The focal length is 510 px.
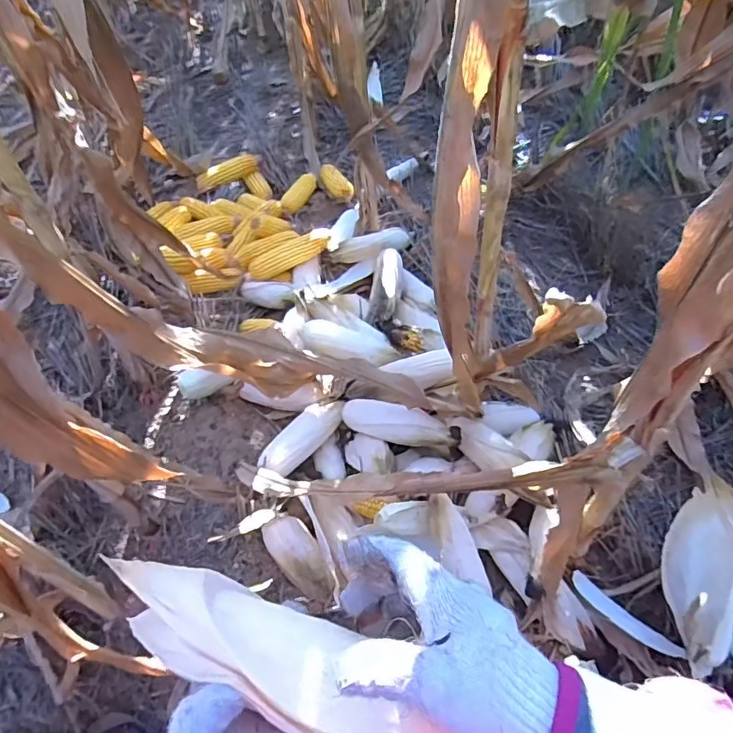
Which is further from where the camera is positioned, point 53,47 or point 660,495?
point 53,47

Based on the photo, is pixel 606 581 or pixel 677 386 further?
pixel 606 581

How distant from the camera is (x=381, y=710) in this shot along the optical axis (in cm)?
29.7

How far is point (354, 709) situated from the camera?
29.7cm

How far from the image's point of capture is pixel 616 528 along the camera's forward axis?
73.3 cm

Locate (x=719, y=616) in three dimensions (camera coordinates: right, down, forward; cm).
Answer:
(43.9, 31.1, 63.5)

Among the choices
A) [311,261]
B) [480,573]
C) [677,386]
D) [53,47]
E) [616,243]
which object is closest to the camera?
[677,386]

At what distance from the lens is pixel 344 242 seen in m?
1.188

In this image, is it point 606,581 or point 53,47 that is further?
point 53,47

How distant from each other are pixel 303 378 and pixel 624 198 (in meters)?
0.826

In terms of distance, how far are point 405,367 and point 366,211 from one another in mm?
481

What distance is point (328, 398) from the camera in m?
0.924

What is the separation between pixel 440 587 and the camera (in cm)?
29.6

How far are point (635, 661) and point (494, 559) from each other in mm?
213

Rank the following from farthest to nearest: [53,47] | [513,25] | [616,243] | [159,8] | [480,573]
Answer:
[159,8] > [616,243] > [53,47] > [480,573] > [513,25]

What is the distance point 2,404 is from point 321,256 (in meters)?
0.849

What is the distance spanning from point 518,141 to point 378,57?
700mm

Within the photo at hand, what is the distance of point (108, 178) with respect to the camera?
0.870m

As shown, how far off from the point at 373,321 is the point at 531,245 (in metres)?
0.507

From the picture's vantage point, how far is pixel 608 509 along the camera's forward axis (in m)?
0.590

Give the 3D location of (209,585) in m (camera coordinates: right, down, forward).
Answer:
(-0.100, 0.139, 0.325)

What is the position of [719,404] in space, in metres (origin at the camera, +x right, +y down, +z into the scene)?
(0.600, 0.065, 0.869)

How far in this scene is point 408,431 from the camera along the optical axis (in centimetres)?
83.7
